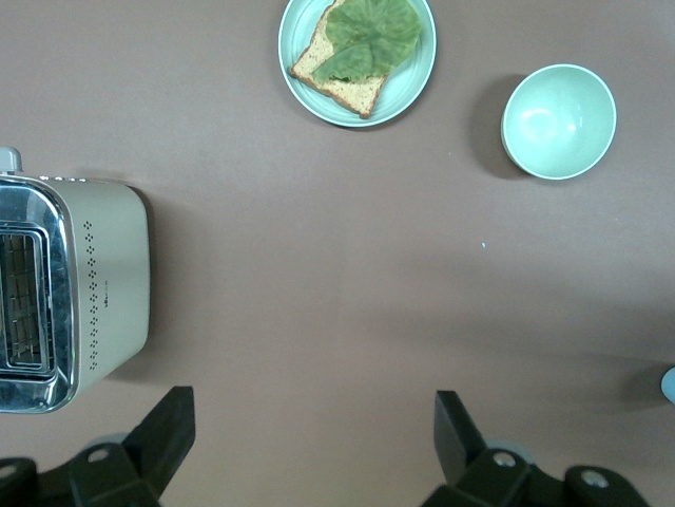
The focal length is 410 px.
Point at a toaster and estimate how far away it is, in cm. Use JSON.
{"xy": [74, 232], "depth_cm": 41.1}
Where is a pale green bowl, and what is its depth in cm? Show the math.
Position in the image: (559, 121)
Edge pixels: (508, 104), (612, 139)
Apparent span = sqrt((612 - 508)**2 + (139 - 104)**2) = 110 px
Physical span ~ 13.1 cm
Depth = focal length * physical span / apparent span = 410 * 13.1 / 110 = 48.8 cm
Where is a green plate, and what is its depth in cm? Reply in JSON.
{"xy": [406, 81], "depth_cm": 52.9}
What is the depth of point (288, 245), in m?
0.575
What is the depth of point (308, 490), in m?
0.632
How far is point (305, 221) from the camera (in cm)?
56.9
